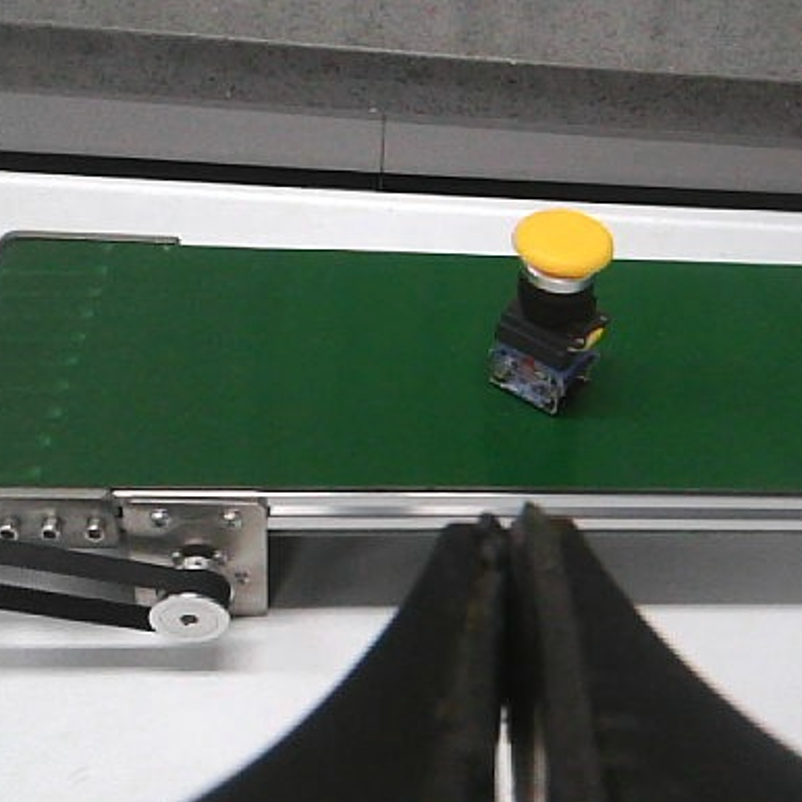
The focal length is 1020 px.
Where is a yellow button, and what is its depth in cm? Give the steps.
Position in the image: (557, 242)
Endpoints: (514, 244), (611, 244)
Size in the image = 611 - 514 = 97 px
True size ≈ 3.6 cm
Depth = focal length * true size / size in the image = 1020 * 3.6 / 97 = 37.9 cm
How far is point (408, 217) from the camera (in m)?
0.628
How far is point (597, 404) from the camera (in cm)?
41.9
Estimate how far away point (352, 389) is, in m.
0.410
